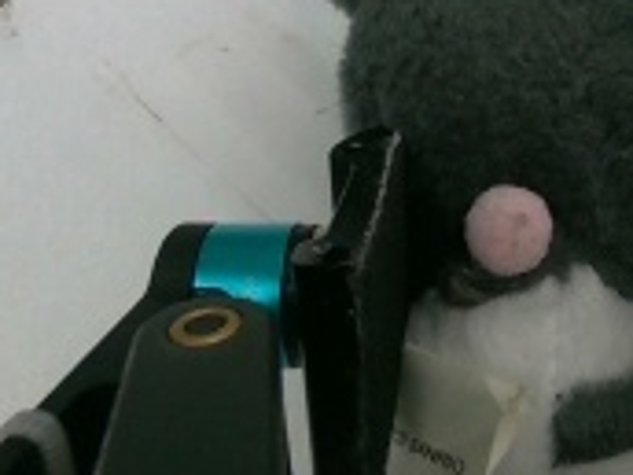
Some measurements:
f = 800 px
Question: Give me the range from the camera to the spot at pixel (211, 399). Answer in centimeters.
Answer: around 6.5 cm

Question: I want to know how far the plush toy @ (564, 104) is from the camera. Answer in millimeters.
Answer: around 73 mm

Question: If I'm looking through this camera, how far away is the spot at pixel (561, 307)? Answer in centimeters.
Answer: around 7.2 cm

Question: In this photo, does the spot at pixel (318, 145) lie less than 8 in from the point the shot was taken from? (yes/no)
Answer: yes

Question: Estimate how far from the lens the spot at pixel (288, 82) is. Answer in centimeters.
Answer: around 16.8 cm

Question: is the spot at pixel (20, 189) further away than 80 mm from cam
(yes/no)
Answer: yes

